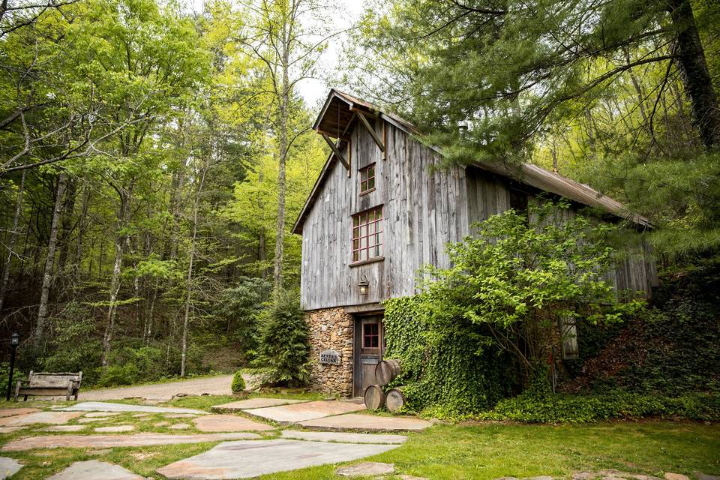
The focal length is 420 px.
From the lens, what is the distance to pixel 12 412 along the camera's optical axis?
730 centimetres

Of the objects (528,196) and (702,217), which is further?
(528,196)

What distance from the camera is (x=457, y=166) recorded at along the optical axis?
799cm

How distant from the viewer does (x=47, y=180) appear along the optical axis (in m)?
16.8

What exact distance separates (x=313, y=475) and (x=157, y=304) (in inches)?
742

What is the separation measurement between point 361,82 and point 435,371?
29.1 feet

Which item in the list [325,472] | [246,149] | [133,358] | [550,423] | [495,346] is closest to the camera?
[325,472]

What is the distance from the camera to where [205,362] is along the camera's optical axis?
718 inches

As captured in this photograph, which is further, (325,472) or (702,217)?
(702,217)

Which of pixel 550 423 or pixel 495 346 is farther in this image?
pixel 495 346

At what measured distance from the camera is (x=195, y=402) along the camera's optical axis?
9.61m

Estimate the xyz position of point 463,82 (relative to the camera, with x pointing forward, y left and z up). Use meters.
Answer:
(6.61, -1.63, 2.48)

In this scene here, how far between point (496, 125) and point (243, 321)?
1552 cm

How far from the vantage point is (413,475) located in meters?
3.64

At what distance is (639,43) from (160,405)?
1084 centimetres

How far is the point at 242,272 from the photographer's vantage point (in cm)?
2378

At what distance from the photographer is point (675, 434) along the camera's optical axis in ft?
19.7

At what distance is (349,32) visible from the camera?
47.8 ft

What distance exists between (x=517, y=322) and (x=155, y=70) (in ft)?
45.7

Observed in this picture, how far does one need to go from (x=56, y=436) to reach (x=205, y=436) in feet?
5.79

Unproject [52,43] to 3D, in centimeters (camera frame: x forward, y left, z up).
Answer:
(618, 451, 288)

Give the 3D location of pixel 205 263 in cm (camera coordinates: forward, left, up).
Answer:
(2141, 787, -120)

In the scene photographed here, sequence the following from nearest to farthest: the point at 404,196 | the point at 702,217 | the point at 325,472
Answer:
1. the point at 325,472
2. the point at 702,217
3. the point at 404,196
